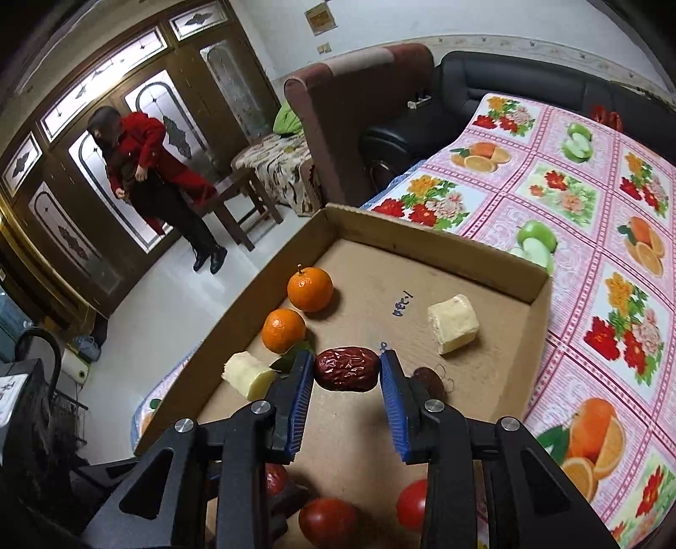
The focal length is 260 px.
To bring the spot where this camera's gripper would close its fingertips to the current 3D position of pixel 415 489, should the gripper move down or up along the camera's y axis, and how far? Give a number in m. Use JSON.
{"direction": "down", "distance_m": 0.066}

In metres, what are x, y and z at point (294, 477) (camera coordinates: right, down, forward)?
(-0.034, 0.124, 0.139)

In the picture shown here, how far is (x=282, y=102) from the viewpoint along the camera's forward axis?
2.490m

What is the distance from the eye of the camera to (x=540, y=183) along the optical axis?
0.227 m

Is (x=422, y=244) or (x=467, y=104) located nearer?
(x=422, y=244)

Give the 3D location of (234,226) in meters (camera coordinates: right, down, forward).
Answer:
(-0.750, -0.436, 1.617)

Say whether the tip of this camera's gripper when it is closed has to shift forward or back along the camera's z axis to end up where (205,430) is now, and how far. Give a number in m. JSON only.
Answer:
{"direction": "back", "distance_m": 0.060}

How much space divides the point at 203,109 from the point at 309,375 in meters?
3.115

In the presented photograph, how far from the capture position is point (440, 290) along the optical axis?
0.636 feet

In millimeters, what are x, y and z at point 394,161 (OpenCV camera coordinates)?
(236, -613, 1112)

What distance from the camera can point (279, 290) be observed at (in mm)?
229

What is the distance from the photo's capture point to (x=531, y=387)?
0.104 meters

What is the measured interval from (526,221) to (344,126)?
1151 mm

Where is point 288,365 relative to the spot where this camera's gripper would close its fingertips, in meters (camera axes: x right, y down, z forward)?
(-0.042, 0.017, 0.051)

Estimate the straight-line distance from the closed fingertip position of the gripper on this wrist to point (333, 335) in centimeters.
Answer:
6.9

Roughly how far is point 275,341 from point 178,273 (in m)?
2.341

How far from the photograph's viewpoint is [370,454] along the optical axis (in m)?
0.138

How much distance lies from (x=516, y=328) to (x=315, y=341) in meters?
0.153

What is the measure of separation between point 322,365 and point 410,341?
78 mm

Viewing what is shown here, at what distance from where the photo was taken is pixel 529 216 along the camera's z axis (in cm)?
20.8

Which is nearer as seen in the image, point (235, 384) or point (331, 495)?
point (331, 495)

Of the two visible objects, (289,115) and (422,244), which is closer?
(422,244)

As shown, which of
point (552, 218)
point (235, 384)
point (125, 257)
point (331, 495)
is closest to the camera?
point (331, 495)

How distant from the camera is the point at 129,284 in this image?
2233 mm

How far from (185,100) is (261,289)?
2981mm

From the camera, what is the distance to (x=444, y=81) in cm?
101.1

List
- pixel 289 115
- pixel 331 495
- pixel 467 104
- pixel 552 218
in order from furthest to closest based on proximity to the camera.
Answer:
pixel 289 115
pixel 467 104
pixel 552 218
pixel 331 495
